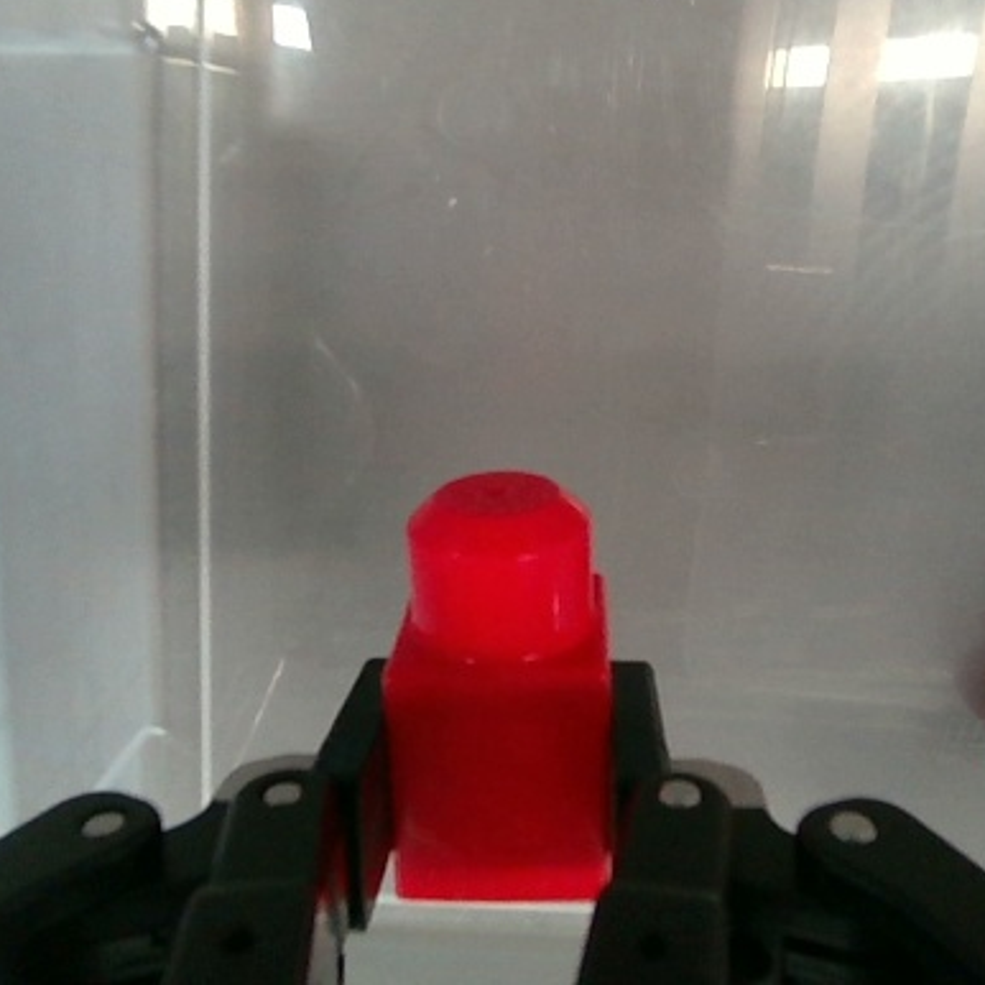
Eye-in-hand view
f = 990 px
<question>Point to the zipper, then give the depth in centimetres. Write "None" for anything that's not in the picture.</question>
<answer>None</answer>
<question>Please work out how wide the small bright red plastic block is. Write "None" for anything that's not in the picture.</question>
<answer>3.0 cm</answer>
